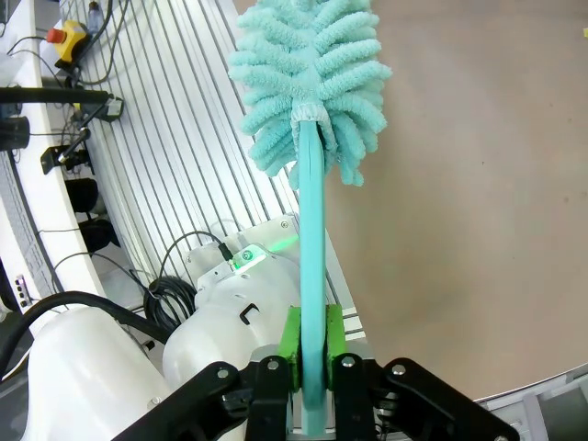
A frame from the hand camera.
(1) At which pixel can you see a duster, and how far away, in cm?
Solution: (310, 83), 11.9 centimeters
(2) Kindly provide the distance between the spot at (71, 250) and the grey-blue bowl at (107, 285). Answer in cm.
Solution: no grey-blue bowl in this image
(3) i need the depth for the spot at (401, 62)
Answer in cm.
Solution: ~28.8 centimeters
